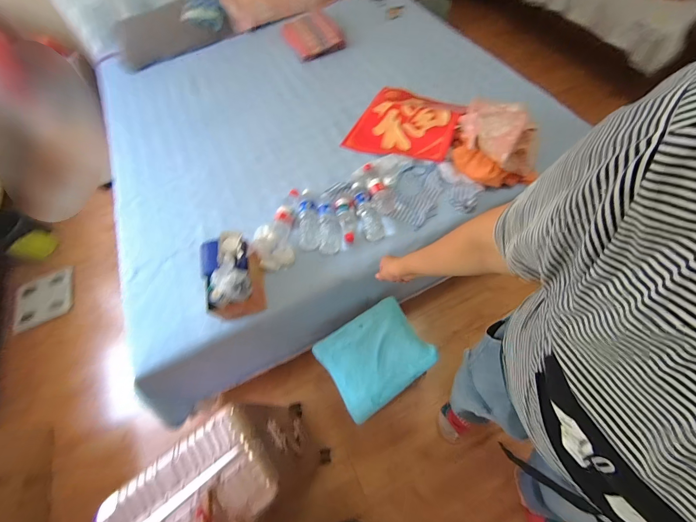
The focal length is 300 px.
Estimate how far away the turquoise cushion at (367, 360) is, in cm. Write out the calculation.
Endpoints: (347, 410), (434, 345)
Physical span: about 36.7 cm
Span in pixels = sqrt((434 - 347)^2 + (410 - 345)^2) = 109 px
Depth = focal length * physical span / span in pixels = 300 * 36.7 / 109 = 101.0 cm
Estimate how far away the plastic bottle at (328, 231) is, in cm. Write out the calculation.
Endpoints: (327, 202), (328, 254)
Physical span: about 17.5 cm
Span in pixels = sqrt((328 - 327)^2 + (254 - 202)^2) = 52 px
Depth = focal length * physical span / span in pixels = 300 * 17.5 / 52 = 101.0 cm
